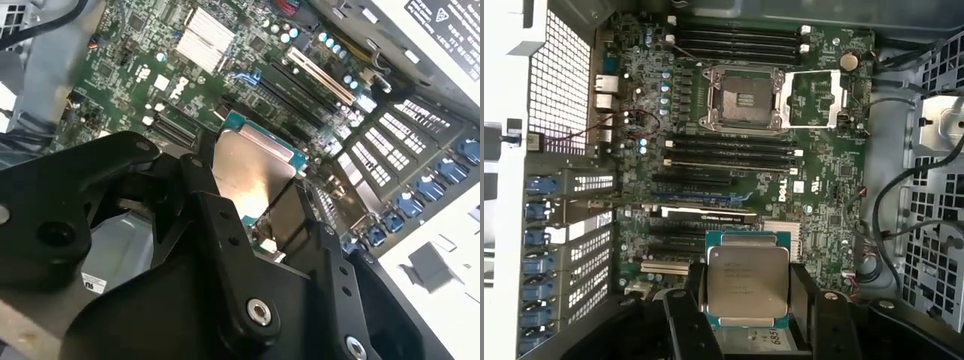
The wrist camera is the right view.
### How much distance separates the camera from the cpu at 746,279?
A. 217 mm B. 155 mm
B. 155 mm

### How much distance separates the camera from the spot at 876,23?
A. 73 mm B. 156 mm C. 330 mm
C. 330 mm

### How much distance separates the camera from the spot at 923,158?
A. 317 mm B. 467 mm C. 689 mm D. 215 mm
A. 317 mm

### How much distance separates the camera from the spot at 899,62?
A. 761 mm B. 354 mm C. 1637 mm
B. 354 mm

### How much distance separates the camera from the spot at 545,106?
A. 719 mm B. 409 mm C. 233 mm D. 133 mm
C. 233 mm

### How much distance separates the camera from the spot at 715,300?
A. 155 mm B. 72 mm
A. 155 mm

